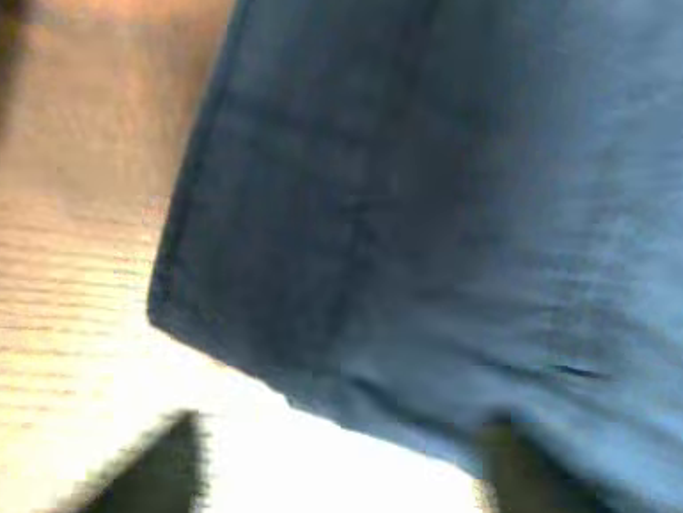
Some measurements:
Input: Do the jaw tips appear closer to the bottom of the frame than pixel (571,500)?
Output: no
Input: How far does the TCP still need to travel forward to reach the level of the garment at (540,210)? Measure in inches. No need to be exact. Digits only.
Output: 2
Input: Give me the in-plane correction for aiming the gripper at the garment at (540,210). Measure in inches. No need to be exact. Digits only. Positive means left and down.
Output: [-2, -1]
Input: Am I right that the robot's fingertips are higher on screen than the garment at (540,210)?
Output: no
